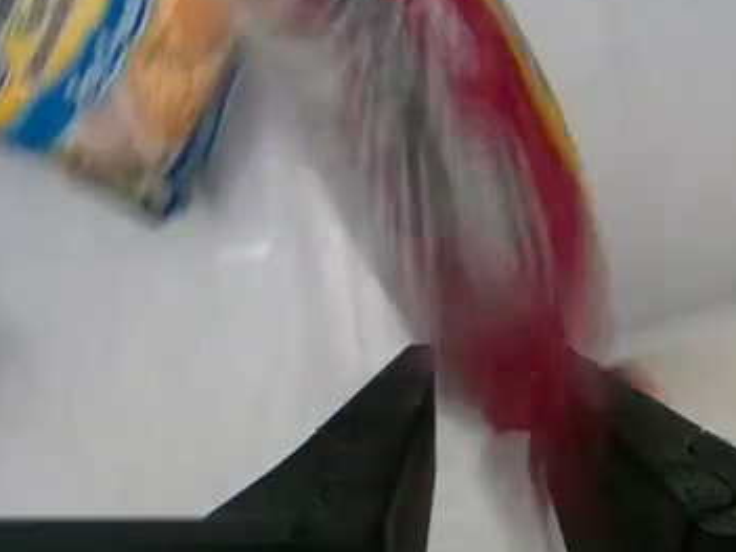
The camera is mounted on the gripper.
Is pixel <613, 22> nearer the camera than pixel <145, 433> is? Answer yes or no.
Yes

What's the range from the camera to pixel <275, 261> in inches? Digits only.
11.3

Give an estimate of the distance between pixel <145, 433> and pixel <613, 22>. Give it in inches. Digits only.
10.1

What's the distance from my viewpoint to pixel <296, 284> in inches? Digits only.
11.3

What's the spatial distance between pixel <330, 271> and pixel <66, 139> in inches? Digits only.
4.4

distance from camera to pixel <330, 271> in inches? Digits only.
11.2

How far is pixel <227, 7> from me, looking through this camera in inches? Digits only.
9.9

